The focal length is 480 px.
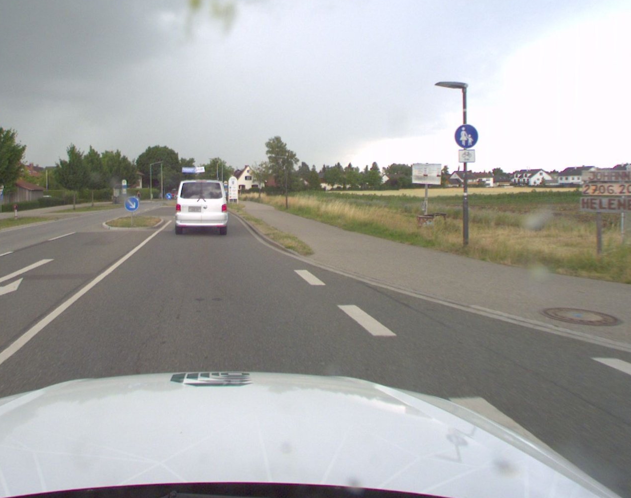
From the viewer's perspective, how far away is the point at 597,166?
1035 cm

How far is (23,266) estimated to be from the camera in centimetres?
903

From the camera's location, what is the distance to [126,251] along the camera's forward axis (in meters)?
11.5

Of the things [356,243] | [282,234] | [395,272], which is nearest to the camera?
[395,272]

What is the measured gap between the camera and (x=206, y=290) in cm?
728

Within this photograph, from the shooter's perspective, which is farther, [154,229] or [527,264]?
[154,229]

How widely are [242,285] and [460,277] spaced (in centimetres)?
385

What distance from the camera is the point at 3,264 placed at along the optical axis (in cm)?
937

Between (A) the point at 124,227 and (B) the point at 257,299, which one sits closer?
(B) the point at 257,299

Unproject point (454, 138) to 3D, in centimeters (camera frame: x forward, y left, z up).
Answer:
(1236, -317, 265)

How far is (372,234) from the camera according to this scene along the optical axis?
17780mm

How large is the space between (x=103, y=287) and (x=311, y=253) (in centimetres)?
598

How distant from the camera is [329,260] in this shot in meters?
11.0

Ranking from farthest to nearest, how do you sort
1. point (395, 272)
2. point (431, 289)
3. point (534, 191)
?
1. point (534, 191)
2. point (395, 272)
3. point (431, 289)

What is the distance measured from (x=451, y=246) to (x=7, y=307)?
10.5 meters

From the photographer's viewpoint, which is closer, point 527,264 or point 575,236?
point 527,264

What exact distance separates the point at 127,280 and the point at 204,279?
1316 mm

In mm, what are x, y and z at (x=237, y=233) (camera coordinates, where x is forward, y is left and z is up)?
(17565, 2928, 538)

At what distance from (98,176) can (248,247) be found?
142 feet

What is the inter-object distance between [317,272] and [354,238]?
21.3 ft

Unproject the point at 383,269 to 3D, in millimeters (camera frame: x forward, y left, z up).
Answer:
(9958, -1191, -365)

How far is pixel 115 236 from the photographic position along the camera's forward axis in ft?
50.8

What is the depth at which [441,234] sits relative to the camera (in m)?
15.9
